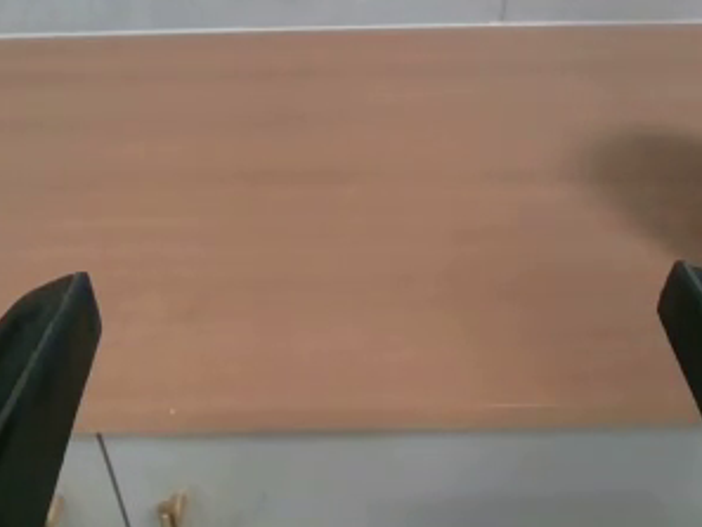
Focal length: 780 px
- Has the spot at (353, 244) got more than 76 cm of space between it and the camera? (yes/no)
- no
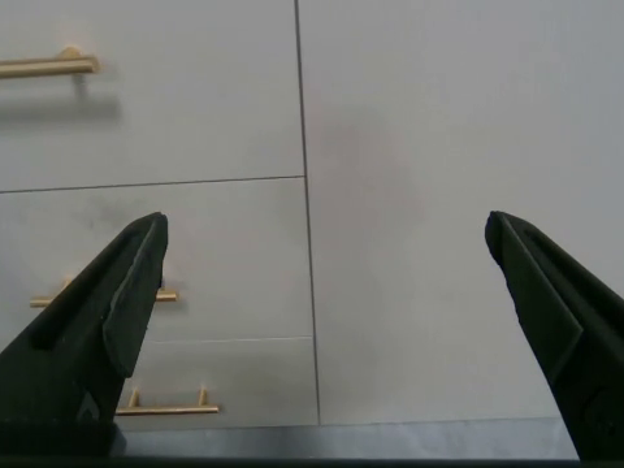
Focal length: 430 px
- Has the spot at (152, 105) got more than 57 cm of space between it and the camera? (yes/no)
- no
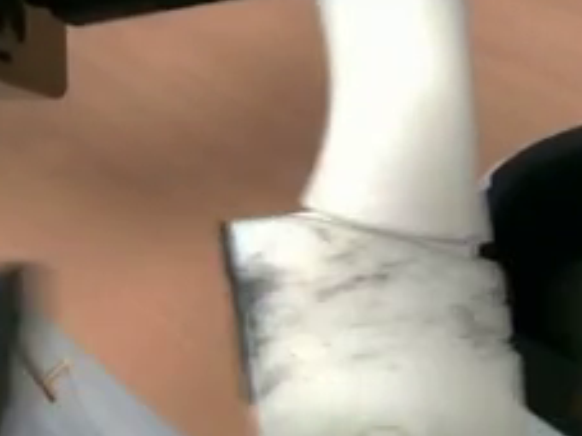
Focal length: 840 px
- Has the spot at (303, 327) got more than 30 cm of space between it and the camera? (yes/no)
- no
